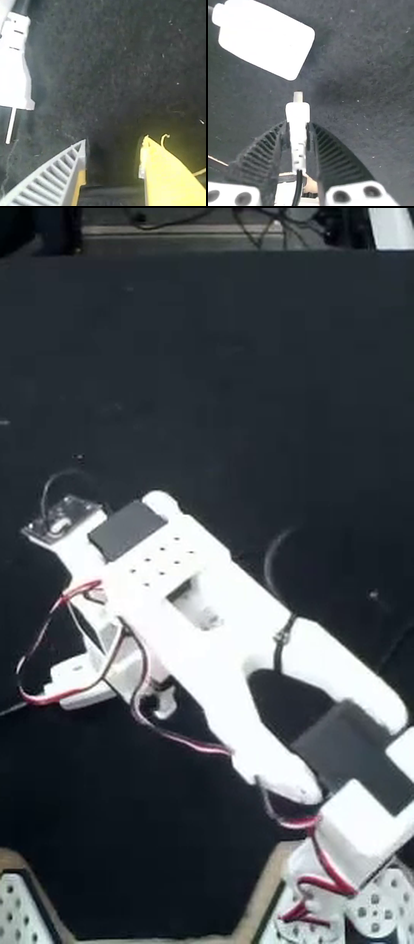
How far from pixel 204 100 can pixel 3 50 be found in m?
0.085

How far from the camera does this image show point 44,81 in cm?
12.1

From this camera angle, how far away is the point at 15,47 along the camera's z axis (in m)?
0.112

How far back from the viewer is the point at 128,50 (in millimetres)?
117

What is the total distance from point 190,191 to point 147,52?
0.193 ft

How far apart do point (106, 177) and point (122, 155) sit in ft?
0.042

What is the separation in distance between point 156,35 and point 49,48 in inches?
1.80

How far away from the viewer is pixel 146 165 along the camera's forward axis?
0.350 ft

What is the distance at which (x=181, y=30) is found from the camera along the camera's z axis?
11.5 centimetres

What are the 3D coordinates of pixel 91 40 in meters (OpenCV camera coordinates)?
(-0.005, -0.027, 0.118)

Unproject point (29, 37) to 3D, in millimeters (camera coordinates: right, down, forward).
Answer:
(-31, -28, 119)

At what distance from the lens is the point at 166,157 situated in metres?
0.107

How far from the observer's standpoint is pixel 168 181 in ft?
0.304

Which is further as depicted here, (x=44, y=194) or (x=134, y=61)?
(x=134, y=61)

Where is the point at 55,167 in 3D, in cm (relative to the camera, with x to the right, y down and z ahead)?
(-1.8, 2.5, 10.5)

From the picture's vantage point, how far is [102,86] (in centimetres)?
12.0

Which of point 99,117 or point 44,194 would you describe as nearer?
point 44,194

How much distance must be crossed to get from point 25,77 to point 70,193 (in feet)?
0.163

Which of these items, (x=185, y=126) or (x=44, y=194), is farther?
(x=185, y=126)

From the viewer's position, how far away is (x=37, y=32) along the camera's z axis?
11.9 cm

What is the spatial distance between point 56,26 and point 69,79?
0.075 feet
